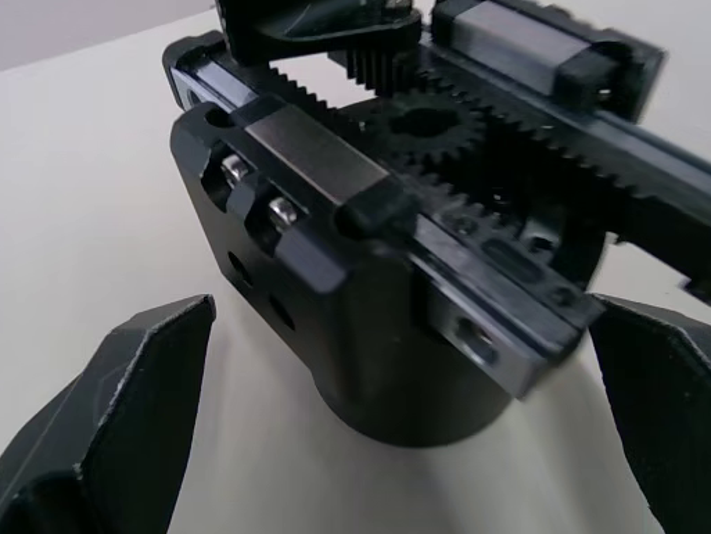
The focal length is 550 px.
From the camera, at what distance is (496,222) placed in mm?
65

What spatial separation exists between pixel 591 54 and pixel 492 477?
7.2 cm

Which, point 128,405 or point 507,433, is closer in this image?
point 128,405

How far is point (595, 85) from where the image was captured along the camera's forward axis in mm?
71

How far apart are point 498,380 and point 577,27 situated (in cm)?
5.0

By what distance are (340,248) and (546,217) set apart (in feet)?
0.107

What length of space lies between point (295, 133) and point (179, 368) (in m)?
0.040

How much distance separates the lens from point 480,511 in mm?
96

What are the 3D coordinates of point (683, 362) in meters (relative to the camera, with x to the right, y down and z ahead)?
(0.043, 0.012, 0.070)

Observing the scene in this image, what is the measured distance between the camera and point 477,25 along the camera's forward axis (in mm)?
78

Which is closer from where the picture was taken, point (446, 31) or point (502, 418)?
point (446, 31)

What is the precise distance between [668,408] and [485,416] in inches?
1.32

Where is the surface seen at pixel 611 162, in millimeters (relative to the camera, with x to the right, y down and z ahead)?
(32, -13, 67)

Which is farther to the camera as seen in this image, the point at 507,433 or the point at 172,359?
the point at 507,433

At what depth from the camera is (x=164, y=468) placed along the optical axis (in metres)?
0.075

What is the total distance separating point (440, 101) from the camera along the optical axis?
0.253 feet

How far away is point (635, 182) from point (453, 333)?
0.028 m

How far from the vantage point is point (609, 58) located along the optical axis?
7.4 centimetres

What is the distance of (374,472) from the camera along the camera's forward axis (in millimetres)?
101

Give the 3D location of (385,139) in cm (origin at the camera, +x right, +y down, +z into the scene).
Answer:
(0.4, -1.7, 7.3)

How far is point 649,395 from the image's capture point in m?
0.077
